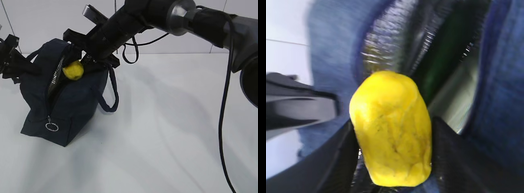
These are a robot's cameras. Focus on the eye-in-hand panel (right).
Query: sideways and vertical correction to aim the gripper at the lemon seen at column 392, row 128? No need to be exact.
Result: 1 millimetre to the left, then 14 millimetres up.
Query: If I'm looking through this camera, how far away is the lemon seen at column 392, row 128?
(1) 24 millimetres
(2) 49 millimetres
(3) 12 millimetres
(4) 99 millimetres
Result: 4
